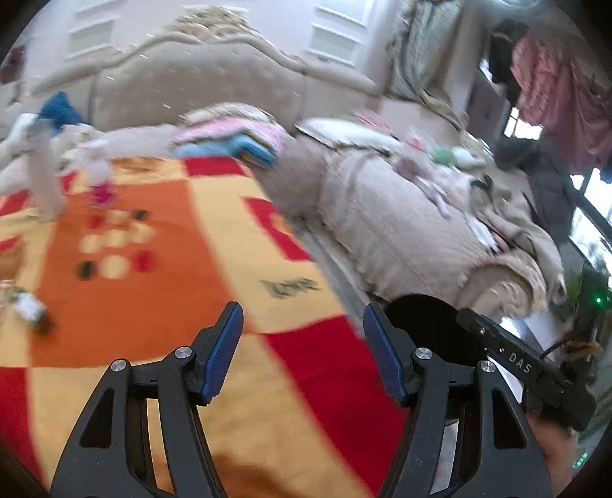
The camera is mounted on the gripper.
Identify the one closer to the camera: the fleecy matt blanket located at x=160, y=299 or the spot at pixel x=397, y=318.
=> The fleecy matt blanket located at x=160, y=299.
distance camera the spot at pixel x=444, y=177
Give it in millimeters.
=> 995 mm.
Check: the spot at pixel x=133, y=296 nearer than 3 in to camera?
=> No.
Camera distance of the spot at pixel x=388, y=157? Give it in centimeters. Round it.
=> 135 cm.
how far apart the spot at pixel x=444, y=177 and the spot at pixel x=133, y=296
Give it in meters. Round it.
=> 1.27 m.
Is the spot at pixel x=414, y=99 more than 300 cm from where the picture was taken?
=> No.
